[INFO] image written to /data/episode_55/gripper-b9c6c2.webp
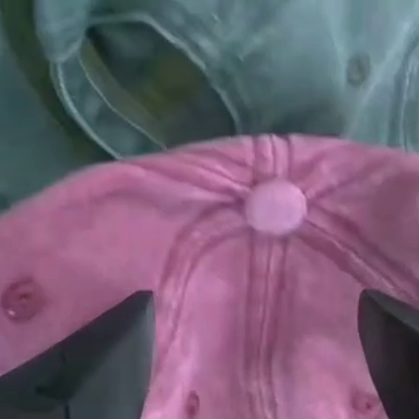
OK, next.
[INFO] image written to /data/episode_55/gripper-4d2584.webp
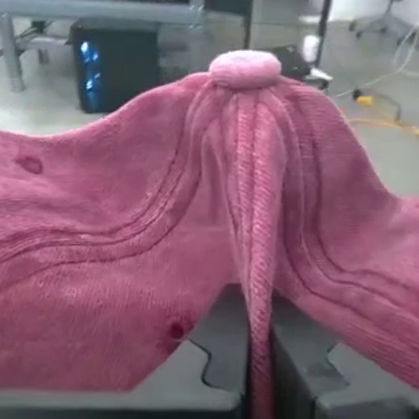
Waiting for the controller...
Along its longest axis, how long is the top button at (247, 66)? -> 20 mm
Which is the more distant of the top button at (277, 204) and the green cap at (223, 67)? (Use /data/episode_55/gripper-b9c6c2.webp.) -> the green cap
